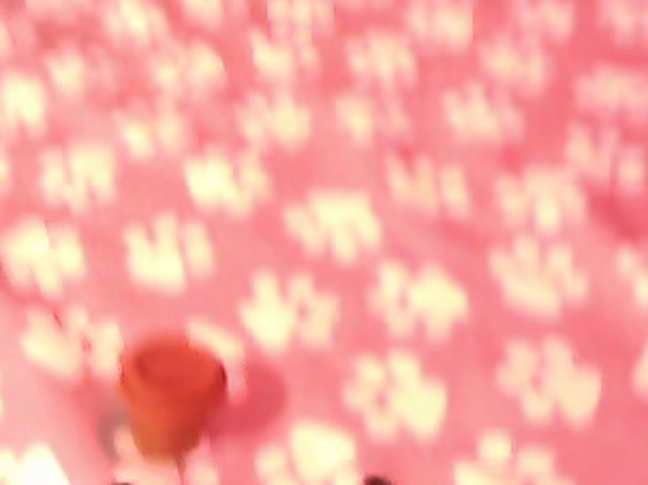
Which object lies further away from the lens, the coffee capsule at pixel column 170, row 389 or the pink paw-print cloth at pixel column 544, row 204?
(A) the coffee capsule
(B) the pink paw-print cloth
-> B
Find the true width of the coffee capsule at pixel column 170, row 389.
(A) 3.0 centimeters
(B) 5.0 centimeters
-> A
